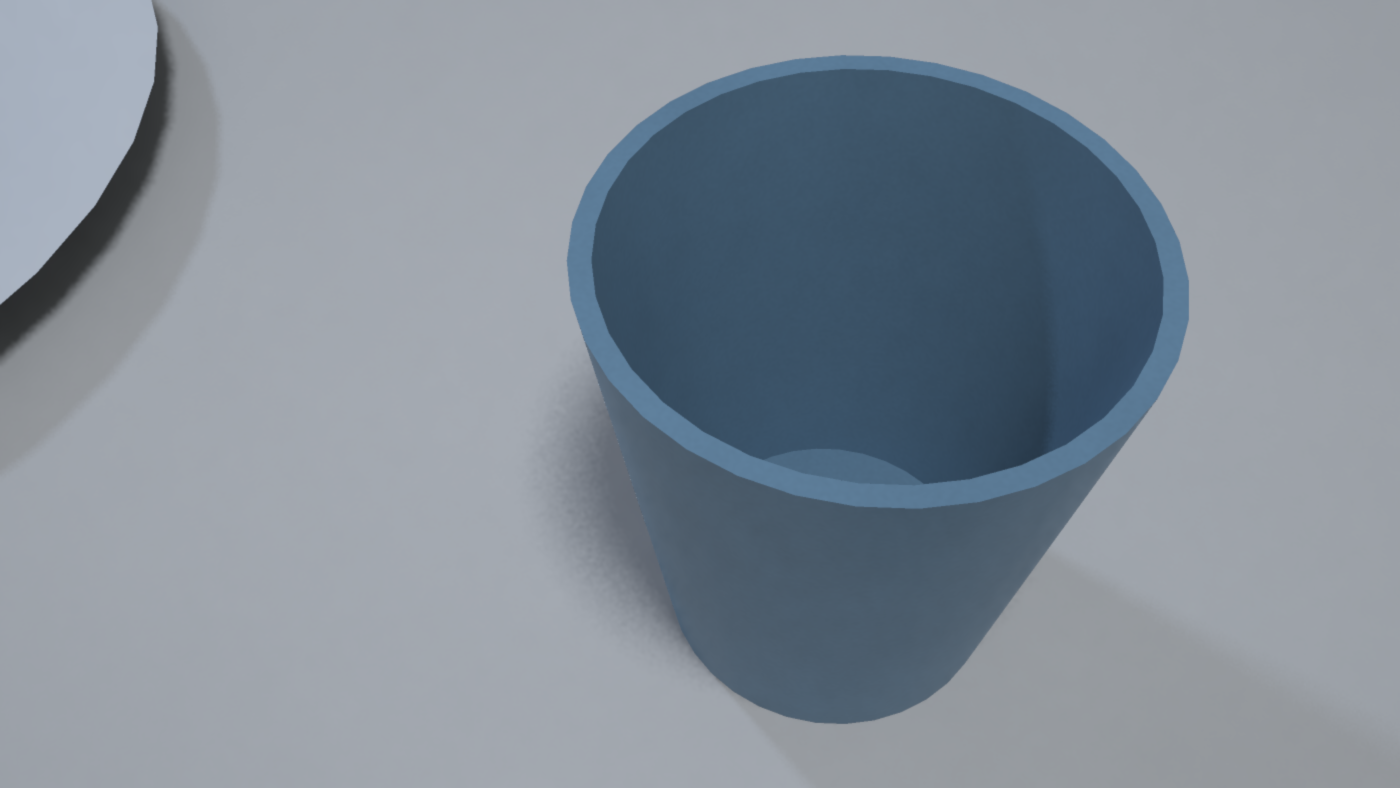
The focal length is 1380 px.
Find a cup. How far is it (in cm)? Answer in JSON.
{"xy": [866, 355], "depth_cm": 22.6}
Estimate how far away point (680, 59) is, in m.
0.315
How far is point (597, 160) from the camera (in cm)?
29.4
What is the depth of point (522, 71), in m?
0.312
